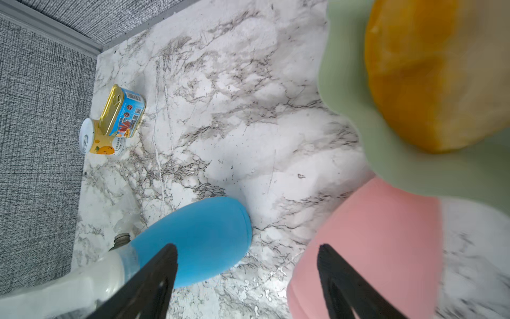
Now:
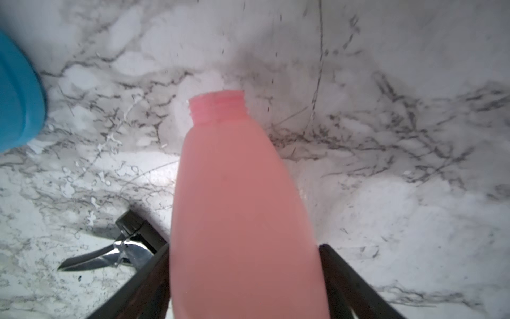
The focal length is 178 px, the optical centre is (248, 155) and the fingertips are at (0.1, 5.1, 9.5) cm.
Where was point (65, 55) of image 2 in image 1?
[268, 221]
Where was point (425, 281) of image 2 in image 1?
out of view
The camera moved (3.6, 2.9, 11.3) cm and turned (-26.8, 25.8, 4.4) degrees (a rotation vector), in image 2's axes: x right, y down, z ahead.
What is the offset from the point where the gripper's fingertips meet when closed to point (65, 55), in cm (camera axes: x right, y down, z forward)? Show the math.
Same point in image 1: (268, 221)
Lens distortion: small
With the camera's turn undone = (268, 221) rotated by (26.8, -25.8, -4.4) degrees = (187, 136)
Parallax in x = 187 - 65 = 122 px
Pixels from centre = 187 - 248 = -61 px
Depth = (focal length × move right - pixels from centre × move ahead) / parallax = (178 × 3.6 - (-61) × 11.3) / 122 = (640.8 - (-689.3)) / 122 = 1330.1 / 122 = 10.9 cm
Right of the camera ≈ -11.2 cm
Down from the camera ≈ -5.7 cm
Offset = (right, down, depth) - fingertips = (-11.2, -5.7, 10.9) - (0.1, 5.1, 9.5) = (-11.3, -10.8, 1.4) cm
Between the fingers? no
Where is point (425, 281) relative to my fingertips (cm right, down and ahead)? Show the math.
Same point in image 1: out of view, so can't triangulate
Depth ≈ 14.7 cm
Right of the camera ≈ 14.6 cm
Down from the camera ≈ 9.8 cm
Offset = (right, down, depth) - fingertips = (14.6, 9.8, 14.7) - (0.1, 5.1, 9.5) = (14.5, 4.7, 5.2) cm
Between the fingers? no
